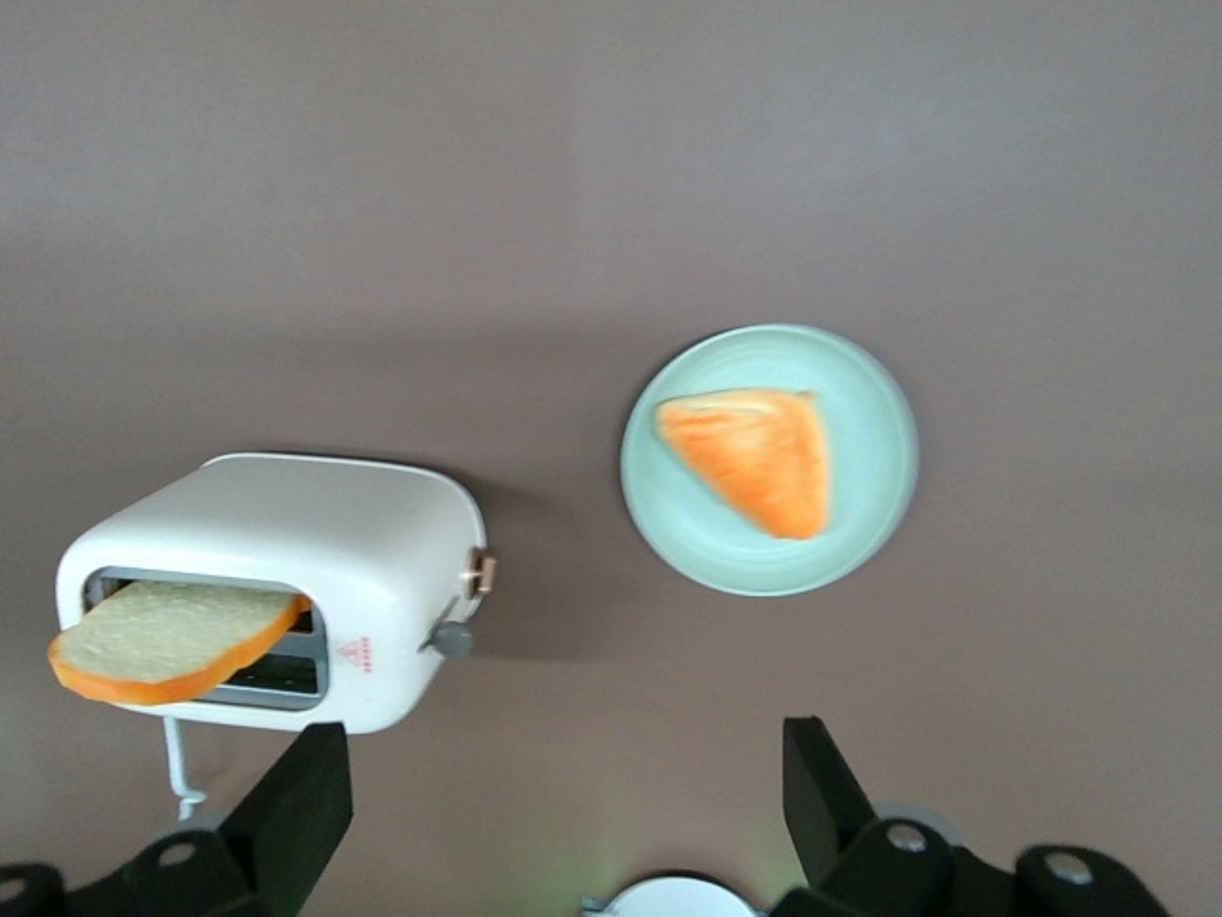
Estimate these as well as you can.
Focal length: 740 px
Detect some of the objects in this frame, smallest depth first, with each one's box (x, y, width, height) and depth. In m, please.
- bread slice: [48, 581, 261, 124], 0.393 m
- white toaster: [55, 453, 440, 281], 0.433 m
- bread slice: [655, 388, 176, 151], 0.502 m
- light blue plate: [621, 325, 297, 271], 0.517 m

